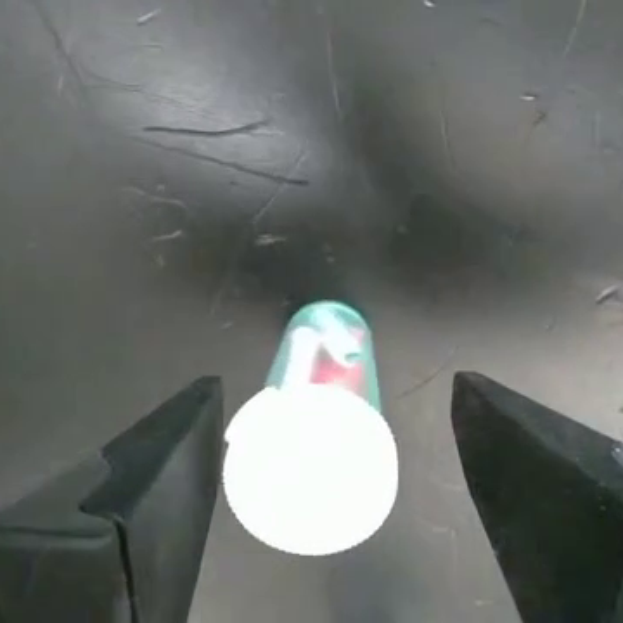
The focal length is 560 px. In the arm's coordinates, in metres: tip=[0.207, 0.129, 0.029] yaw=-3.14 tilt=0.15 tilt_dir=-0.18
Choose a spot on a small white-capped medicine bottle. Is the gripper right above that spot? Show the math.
Small white-capped medicine bottle: at (312, 454)
Spot straight below the gripper: (351, 402)
Gap right in the image ≈ -0.005 m
Gap up in the image ≈ 0.000 m
Image right, in the arm's axes = (cos(yaw), sin(yaw)) = (cos(-3.14), sin(-3.14)) = (-1.000, -0.002)
Image up, in the arm's axes = (-sin(yaw), cos(yaw)) = (0.002, -1.000)
Move = gap right × image right + gap up × image up = -0.005 × (-1.000, -0.002) + 0.000 × (0.002, -1.000) = (0.005, 0.000) m
Goal = tip + move = (0.207, 0.129) + (0.005, 0.000) = (0.212, 0.129) m
Length of the move = √(0.005² + 0.000²) = 0.005 m
Lined up (within 0.02 m)? 0.005 < 0.02, so yes
